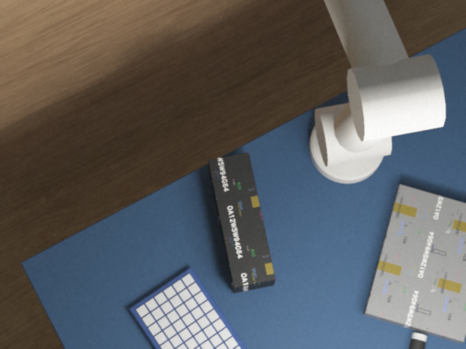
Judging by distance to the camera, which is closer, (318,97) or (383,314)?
(383,314)

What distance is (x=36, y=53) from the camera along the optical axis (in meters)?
2.22

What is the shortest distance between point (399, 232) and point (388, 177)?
0.364 feet

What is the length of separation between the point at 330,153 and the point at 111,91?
0.81 meters

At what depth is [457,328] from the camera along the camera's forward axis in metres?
2.01

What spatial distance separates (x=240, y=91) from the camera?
3.01 metres

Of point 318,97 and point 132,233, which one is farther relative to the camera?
point 318,97

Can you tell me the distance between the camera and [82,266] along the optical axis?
2.06m

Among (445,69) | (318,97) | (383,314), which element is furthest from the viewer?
(318,97)

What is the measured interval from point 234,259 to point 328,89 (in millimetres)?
1113

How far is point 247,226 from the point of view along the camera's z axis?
2004mm

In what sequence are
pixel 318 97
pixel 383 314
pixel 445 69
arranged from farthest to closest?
pixel 318 97 → pixel 445 69 → pixel 383 314

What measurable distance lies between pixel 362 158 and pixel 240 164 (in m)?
0.21

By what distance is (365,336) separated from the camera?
2.04 m

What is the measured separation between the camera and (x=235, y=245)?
6.548ft

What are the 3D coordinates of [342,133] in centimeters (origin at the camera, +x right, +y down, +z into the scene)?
(17.6, -6.6, 187.9)

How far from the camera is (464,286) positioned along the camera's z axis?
2.02 meters

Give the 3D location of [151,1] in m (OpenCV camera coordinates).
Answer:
(-0.159, -0.337, 2.272)

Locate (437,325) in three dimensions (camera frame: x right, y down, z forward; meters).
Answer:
(0.350, 0.259, 2.009)

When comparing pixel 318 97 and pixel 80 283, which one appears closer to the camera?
pixel 80 283

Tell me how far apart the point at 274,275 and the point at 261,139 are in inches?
10.65

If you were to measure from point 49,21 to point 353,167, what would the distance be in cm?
60.7

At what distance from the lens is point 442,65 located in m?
2.15
